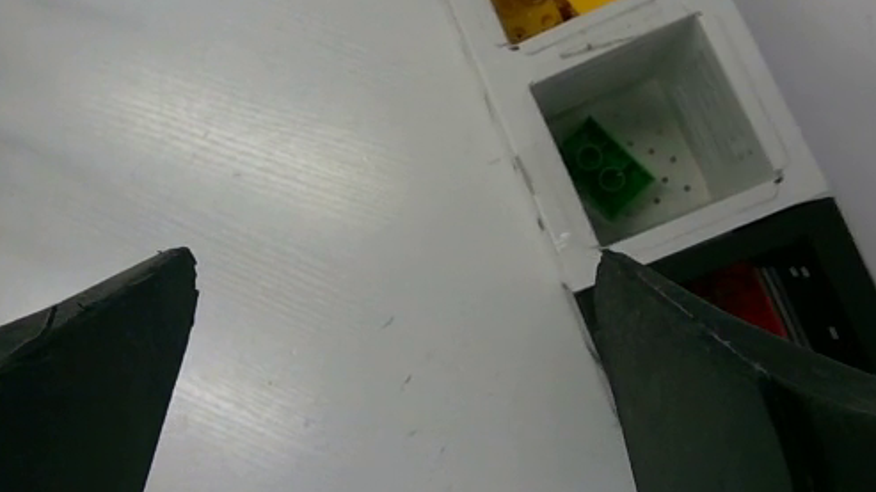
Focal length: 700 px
If the image were rotated by two quarter turns, would the green brick seen at (x=610, y=178) sit on the left or right?
left

Hit the green brick seen at (x=610, y=178) sideways toward the nearest side edge of the frame. Which way is that, right or left?
right

